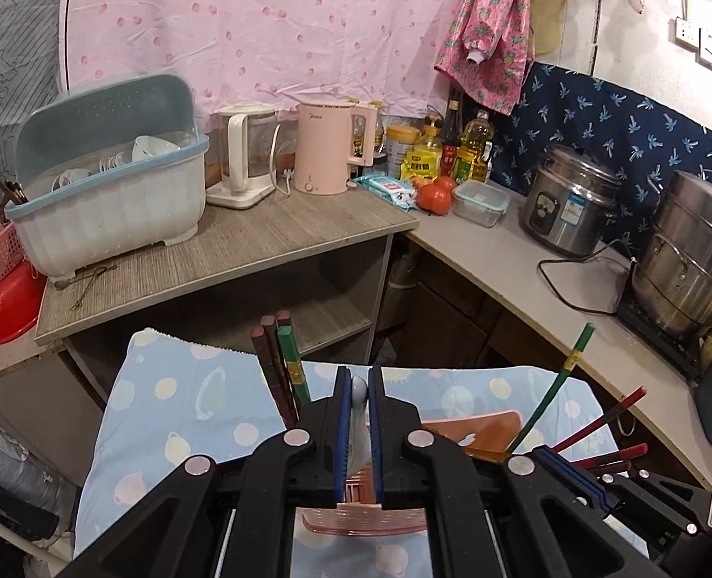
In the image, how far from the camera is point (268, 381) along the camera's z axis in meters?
0.177

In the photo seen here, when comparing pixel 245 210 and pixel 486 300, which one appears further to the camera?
pixel 486 300

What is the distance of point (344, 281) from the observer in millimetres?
1006

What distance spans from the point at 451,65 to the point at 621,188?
669 millimetres

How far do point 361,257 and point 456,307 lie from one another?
295 millimetres

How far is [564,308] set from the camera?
0.569 m

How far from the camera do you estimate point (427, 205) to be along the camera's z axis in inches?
32.16

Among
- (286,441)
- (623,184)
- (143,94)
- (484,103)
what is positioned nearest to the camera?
(286,441)

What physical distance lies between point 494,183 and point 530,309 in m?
0.811

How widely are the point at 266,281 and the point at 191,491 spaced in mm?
1010

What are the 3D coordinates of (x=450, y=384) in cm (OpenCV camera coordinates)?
(12.7, 12.9, 40.9)

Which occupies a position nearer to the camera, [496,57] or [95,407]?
[95,407]

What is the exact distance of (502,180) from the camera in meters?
1.160

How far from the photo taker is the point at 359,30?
0.722m

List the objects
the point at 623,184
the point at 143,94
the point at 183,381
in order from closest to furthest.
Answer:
the point at 183,381 → the point at 143,94 → the point at 623,184

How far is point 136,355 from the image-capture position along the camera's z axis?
0.384m

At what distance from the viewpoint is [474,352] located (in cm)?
84.8

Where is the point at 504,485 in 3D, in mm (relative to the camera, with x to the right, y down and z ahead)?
(35, 47, 61)

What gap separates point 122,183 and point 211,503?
528mm

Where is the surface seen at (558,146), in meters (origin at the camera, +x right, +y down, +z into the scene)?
(0.551, -0.390, 0.694)

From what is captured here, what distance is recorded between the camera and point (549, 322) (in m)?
0.528

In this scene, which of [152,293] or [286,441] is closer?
[286,441]

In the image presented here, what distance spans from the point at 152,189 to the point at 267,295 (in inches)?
22.69
